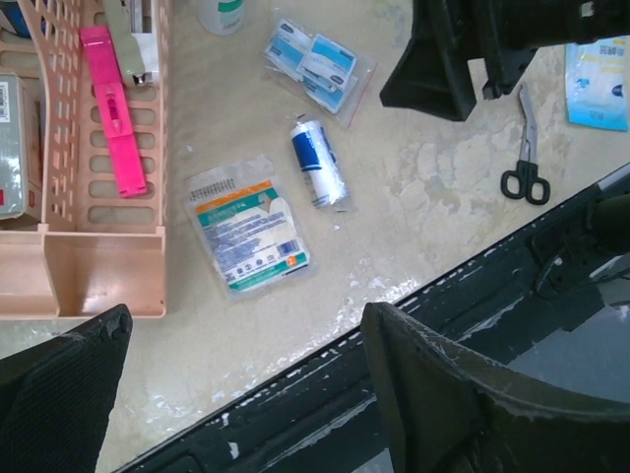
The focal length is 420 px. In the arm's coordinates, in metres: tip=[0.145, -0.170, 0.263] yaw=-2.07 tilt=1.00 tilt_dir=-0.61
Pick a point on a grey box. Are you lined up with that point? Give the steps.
Grey box: at (5, 107)
Where the gripper would land, going straight down: (218, 309)
Offset right in the image ≈ -0.171 m
Offset up in the image ≈ 0.152 m
Image right, in the arm's axes = (cos(yaw), sin(yaw)) = (cos(-2.07), sin(-2.07)) = (-0.479, -0.878)
Image up, in the arm's axes = (-sin(yaw), cos(yaw)) = (0.878, -0.479)
Move = offset right * image right + offset up * image up = -0.171 * (-0.479, -0.878) + 0.152 * (0.878, -0.479) = (0.215, 0.077) m
New position = tip + move = (0.145, -0.170) + (0.215, 0.077) = (0.360, -0.093) m
Length of the move = sqrt(0.215^2 + 0.077^2) = 0.228 m
Lined up (within 0.02 m)? 0.228 >= 0.02, so no
